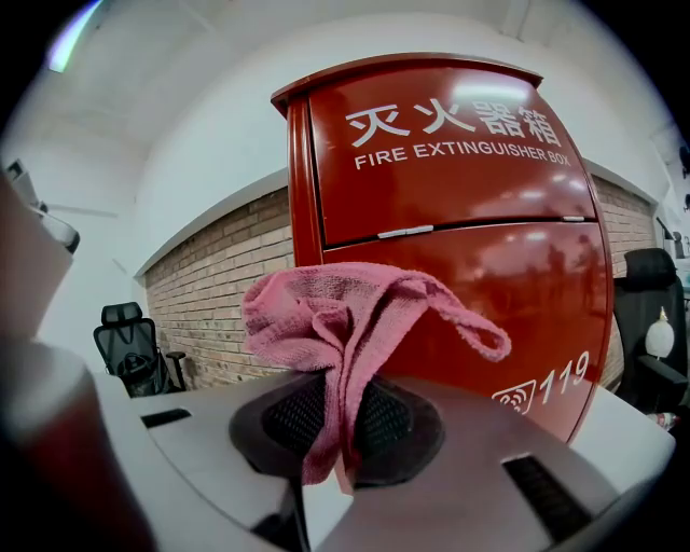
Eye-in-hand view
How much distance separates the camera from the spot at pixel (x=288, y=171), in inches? The spot at pixel (x=288, y=171) sits about 4.9 inches away.
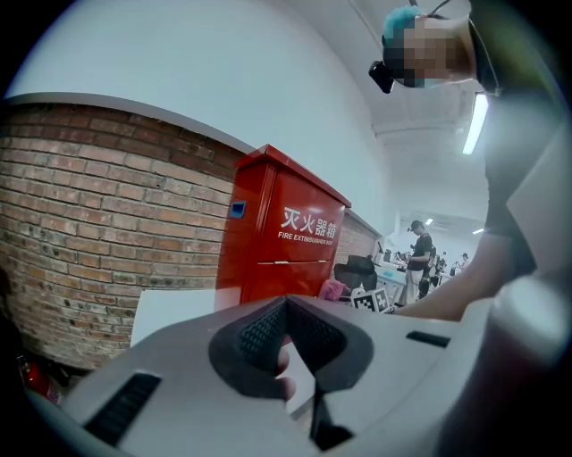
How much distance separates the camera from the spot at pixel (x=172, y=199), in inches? The spot at pixel (x=172, y=199) sits about 17.5 inches away.
